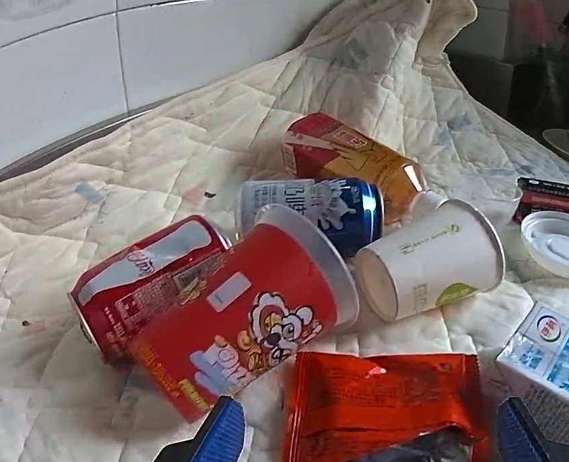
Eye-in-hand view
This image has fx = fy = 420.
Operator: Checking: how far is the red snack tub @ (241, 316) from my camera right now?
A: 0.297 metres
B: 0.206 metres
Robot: B
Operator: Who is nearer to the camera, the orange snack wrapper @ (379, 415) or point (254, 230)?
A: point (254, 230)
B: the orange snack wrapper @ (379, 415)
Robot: B
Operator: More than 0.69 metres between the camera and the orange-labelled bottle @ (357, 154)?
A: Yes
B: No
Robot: B
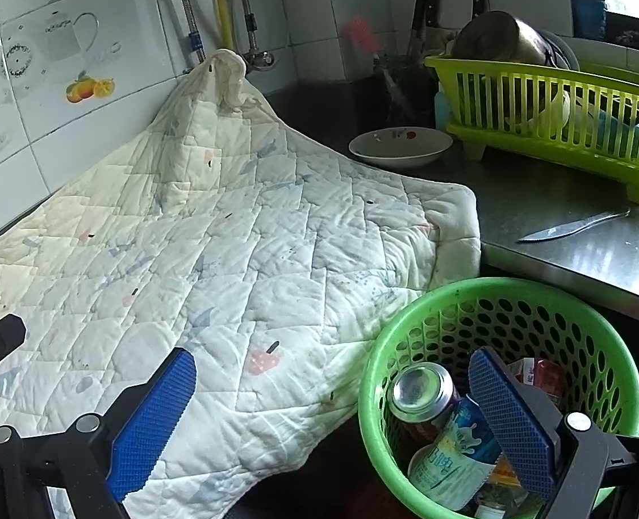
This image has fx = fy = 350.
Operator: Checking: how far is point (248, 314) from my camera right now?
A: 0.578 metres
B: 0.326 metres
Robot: B
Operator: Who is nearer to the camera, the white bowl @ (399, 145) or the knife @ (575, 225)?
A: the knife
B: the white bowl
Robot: A
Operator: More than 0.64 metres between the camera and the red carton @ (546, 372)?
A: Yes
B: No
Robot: B
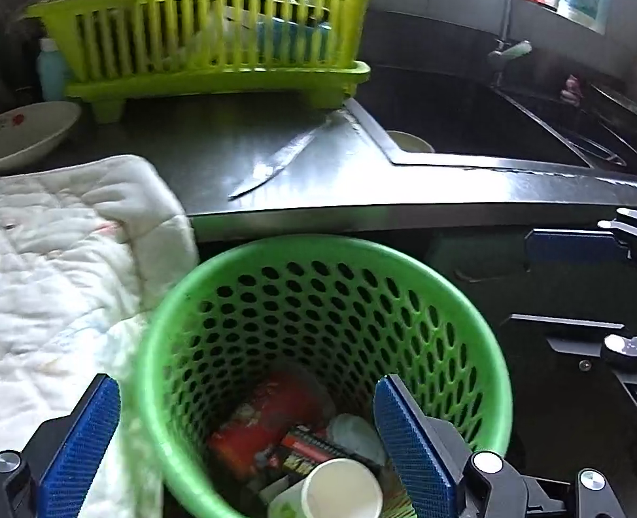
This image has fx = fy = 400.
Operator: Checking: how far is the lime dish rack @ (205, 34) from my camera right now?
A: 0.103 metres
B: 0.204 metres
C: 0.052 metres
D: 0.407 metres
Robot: D
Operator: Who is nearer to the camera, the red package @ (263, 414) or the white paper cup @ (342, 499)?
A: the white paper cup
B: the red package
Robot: A
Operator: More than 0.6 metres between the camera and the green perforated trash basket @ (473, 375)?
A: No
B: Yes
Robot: A
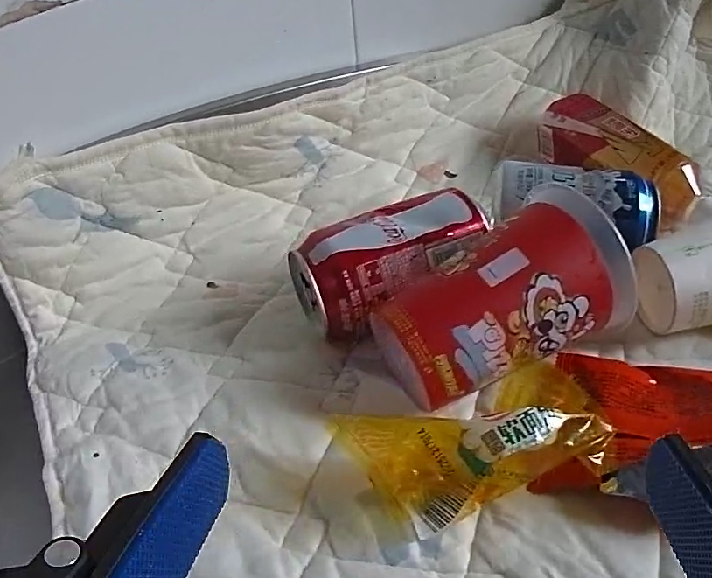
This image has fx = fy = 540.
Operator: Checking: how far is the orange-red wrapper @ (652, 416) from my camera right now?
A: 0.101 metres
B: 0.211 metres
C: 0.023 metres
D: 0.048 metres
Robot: B
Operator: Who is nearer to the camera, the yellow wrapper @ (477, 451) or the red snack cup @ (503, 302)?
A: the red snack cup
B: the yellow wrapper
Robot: B
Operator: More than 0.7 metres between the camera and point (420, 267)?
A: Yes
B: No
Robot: B
